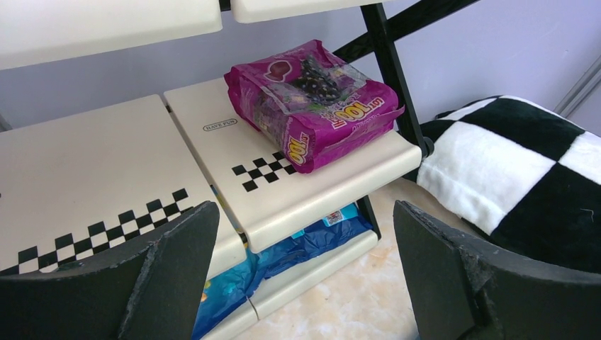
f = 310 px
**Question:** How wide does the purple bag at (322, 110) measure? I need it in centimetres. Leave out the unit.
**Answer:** 14.6

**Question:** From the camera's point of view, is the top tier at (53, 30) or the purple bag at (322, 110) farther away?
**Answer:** purple bag

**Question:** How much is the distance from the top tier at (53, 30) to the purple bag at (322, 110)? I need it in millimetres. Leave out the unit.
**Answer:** 241

